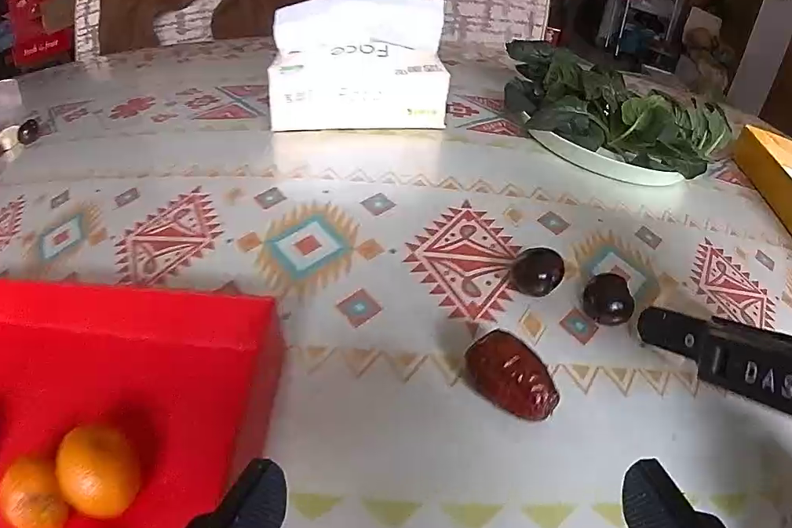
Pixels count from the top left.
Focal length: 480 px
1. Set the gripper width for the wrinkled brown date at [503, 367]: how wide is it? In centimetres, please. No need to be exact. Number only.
3
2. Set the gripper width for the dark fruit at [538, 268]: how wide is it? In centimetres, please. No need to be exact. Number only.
3
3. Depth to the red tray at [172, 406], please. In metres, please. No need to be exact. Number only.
0.18
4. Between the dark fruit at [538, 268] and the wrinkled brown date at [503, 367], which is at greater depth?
dark fruit
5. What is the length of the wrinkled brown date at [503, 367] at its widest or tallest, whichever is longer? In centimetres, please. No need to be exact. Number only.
4
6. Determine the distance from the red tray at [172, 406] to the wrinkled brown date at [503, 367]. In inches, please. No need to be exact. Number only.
6
